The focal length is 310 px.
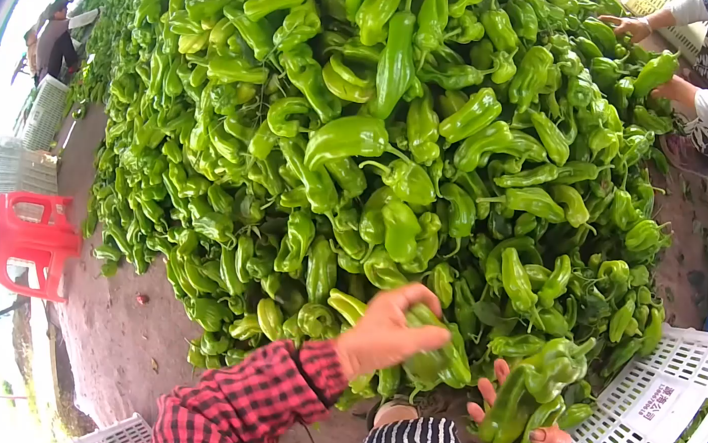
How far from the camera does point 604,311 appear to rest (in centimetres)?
41.5

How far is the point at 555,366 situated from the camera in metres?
0.202

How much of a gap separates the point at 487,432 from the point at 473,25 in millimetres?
520

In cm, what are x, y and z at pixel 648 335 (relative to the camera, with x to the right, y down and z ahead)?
(58.8, 22.0, 37.8)

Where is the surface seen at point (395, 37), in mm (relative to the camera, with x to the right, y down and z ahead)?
(41, -230, 335)

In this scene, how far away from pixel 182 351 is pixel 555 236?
958mm

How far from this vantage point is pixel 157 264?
2.483 ft

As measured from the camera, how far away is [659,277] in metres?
0.442

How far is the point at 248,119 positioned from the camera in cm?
50.3

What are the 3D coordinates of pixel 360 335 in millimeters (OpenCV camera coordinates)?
(4, 105, 273)

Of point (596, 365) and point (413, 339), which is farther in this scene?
point (596, 365)

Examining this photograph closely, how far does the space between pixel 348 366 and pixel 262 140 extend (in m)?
0.334

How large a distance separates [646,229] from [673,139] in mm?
360

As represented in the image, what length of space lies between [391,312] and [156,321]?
0.808m

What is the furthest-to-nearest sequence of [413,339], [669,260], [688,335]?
[669,260] > [688,335] > [413,339]

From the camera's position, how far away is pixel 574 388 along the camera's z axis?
421mm

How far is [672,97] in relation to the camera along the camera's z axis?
40.1 centimetres

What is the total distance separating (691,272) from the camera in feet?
1.331

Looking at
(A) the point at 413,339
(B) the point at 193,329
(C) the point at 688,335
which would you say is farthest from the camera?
(B) the point at 193,329

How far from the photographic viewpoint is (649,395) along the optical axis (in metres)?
0.298

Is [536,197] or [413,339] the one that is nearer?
[413,339]

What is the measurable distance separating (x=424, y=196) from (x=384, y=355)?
254 mm

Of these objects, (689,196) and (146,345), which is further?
(146,345)
